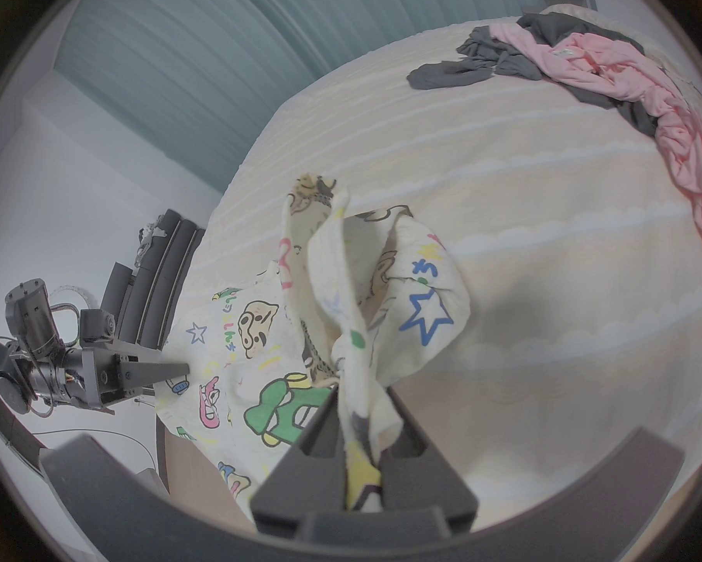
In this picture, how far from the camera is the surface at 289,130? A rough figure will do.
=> 19 inches
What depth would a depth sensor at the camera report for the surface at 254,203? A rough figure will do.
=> 14 inches
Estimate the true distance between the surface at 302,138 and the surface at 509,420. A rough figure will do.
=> 21 inches
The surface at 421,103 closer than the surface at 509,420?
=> Nope
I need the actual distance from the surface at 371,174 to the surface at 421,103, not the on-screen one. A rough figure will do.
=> 6 inches
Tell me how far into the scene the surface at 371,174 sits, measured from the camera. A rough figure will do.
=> 8 inches
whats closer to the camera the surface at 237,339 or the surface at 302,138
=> The surface at 237,339
